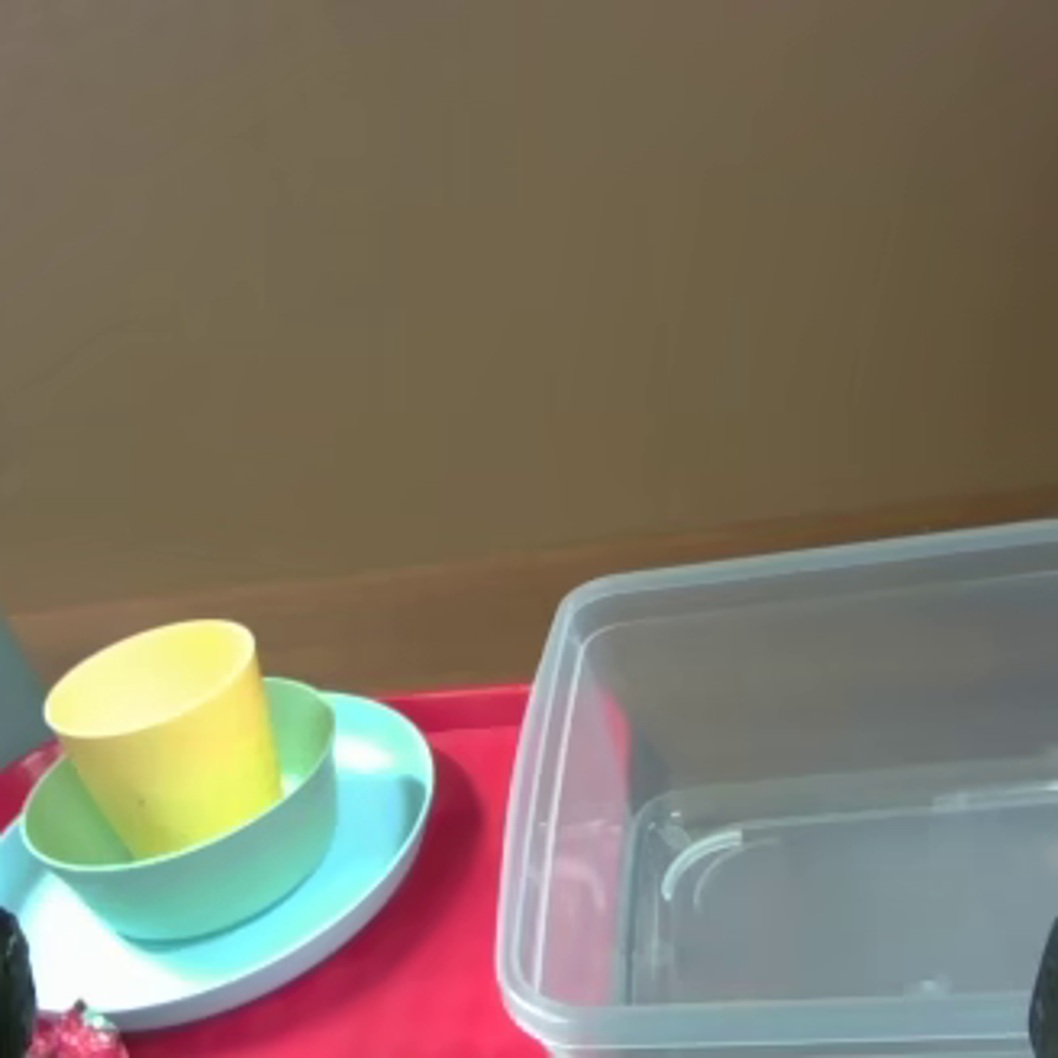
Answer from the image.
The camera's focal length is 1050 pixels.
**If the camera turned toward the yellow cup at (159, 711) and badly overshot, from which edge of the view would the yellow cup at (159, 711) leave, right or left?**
Right.

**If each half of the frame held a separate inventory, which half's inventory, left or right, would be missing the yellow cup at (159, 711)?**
Right.

